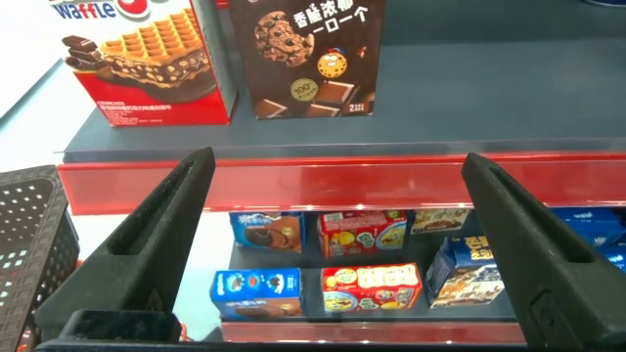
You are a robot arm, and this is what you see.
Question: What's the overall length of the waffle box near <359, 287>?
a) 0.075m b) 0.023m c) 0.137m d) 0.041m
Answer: c)

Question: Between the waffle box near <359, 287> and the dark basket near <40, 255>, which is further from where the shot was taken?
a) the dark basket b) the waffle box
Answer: b)

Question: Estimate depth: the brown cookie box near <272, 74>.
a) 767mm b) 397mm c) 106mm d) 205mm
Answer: d)

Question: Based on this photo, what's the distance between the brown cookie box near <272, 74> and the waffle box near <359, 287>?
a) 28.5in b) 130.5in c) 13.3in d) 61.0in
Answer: c)

